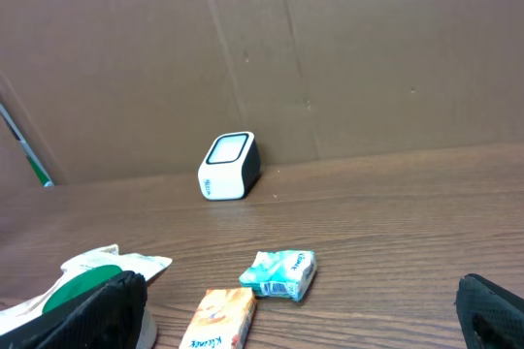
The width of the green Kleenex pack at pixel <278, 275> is 2 in.
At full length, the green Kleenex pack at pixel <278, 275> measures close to 3 in.
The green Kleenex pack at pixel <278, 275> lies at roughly 13 in from the camera.
